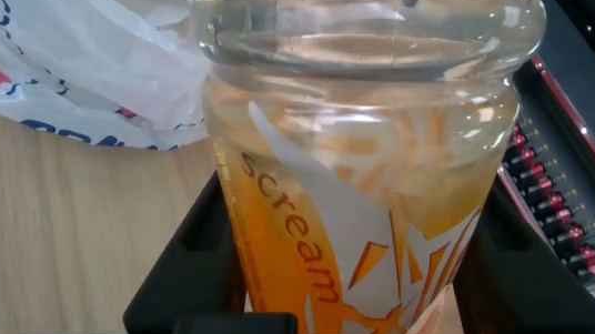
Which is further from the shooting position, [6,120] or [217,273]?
[6,120]

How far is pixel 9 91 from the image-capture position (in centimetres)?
17.3

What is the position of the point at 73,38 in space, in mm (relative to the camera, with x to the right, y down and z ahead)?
(-107, -62, 179)

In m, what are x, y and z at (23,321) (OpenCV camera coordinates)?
(-0.117, 0.066, 0.165)

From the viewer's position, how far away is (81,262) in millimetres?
197

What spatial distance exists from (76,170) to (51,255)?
0.178 ft

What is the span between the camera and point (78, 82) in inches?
7.70

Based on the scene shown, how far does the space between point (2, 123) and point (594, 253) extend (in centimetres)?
200.4

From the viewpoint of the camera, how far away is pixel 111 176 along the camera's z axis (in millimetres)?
238

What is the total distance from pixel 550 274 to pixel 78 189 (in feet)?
0.746

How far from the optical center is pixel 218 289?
0.072m

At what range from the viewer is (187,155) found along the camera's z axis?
12.29 inches

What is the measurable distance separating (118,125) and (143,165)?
5.3 centimetres

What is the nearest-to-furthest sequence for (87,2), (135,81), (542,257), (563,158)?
(542,257), (87,2), (135,81), (563,158)

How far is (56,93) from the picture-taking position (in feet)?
0.617

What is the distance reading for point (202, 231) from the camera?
0.088 meters

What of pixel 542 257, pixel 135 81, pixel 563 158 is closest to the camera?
pixel 542 257

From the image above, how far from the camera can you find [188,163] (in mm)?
307

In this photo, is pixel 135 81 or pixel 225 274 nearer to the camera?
pixel 225 274

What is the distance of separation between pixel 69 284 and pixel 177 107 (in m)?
0.114

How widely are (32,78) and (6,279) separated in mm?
94

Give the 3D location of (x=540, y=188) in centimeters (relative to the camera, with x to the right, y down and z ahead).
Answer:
(116.3, 10.2, 166.6)
